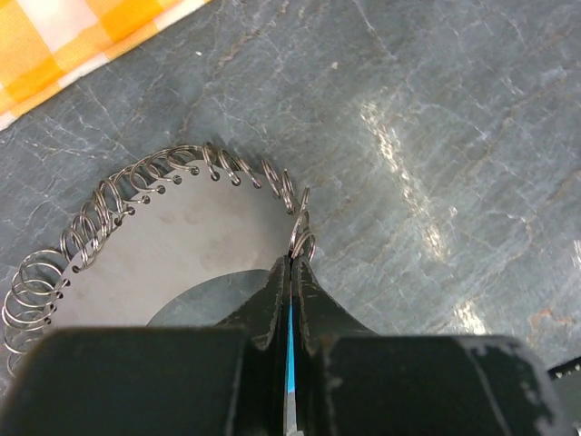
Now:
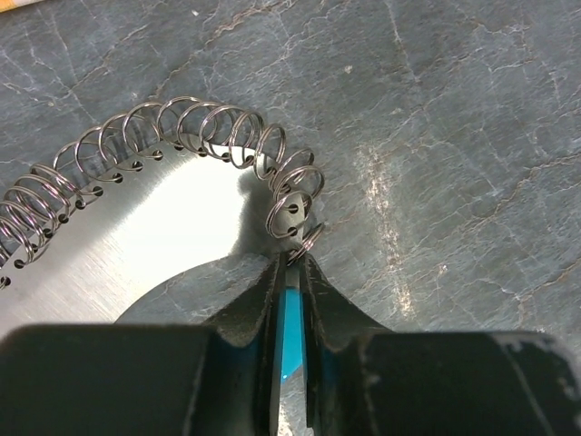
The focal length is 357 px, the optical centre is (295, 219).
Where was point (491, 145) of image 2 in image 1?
[472, 97]
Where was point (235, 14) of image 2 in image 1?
[231, 45]
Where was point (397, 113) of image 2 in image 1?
[384, 91]
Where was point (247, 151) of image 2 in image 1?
moved
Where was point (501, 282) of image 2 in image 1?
[506, 210]
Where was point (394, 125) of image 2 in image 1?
[384, 102]
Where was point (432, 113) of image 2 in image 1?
[414, 83]
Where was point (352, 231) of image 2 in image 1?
[369, 198]
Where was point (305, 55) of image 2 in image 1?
[296, 63]
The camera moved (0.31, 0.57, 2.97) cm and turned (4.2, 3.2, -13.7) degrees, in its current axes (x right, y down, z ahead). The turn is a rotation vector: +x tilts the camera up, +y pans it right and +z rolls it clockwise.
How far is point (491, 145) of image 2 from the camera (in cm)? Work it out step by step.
In image 1: (472, 97)
Lens distortion: small
Corrected for the turn = (472, 97) rotated by (-4.2, -3.2, 13.7) degrees = (465, 169)
Parallax in x = 465 - 491 = -26 px
Pixels from centre = 465 - 295 = 170 px
Depth = (focal length * move right - pixels from centre * move ahead) / parallax = (357 * 0.31 - 170 * 2.97) / (-26) = (110.67 - 504.9) / (-26) = -394.23 / (-26) = 15.2 cm
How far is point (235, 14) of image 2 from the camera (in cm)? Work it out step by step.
In image 1: (231, 45)
Lens distortion: small
Corrected for the turn = (231, 45) rotated by (-4.2, -3.2, 13.7) degrees = (252, 63)
Parallax in y = 63 - 14 = 49 px
Pixels from centre = 63 - 219 = -156 px
Depth = (focal length * move down - pixels from centre * move ahead) / parallax = (357 * 0.57 - (-156) * 2.97) / 49 = (203.49 - (-463.32)) / 49 = 666.81 / 49 = 13.6 cm
